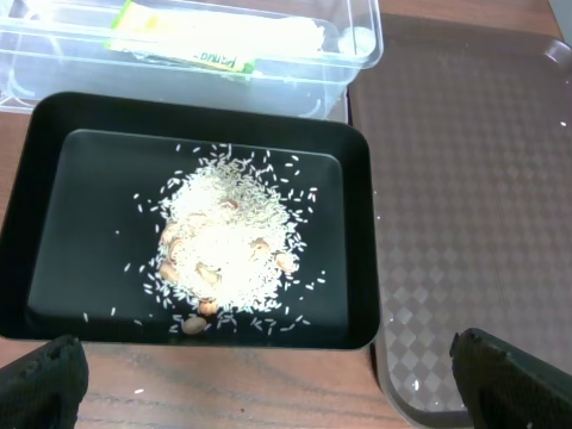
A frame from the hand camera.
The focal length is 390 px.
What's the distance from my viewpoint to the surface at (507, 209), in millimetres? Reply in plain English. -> Relative to the camera, the surface at (507, 209) sits at a depth of 390 millimetres.
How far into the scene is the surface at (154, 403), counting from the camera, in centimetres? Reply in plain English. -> The depth of the surface at (154, 403) is 27.3 centimetres.
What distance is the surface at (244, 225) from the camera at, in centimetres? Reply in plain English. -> In this image, the depth of the surface at (244, 225) is roughly 32.4 centimetres.
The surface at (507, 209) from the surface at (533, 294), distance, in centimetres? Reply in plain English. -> The straight-line distance between the surface at (507, 209) and the surface at (533, 294) is 8.4 centimetres.
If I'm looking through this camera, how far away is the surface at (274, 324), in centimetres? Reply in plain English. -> The distance between the lens and the surface at (274, 324) is 30.7 centimetres.
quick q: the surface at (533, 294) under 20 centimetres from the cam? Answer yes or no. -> no
